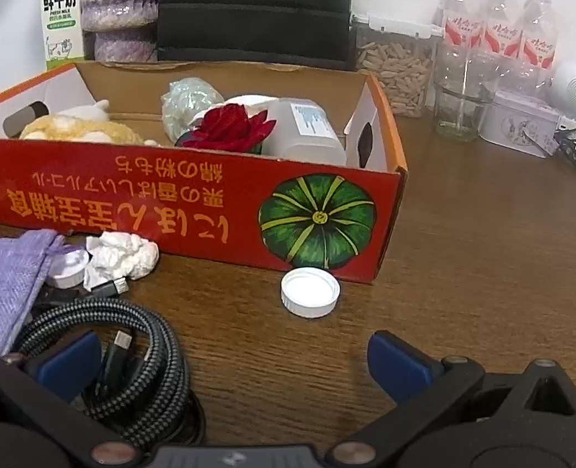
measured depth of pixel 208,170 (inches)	8
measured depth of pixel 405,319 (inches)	8
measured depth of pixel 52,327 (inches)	7
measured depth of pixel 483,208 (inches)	13
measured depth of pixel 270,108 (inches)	11
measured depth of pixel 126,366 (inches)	6
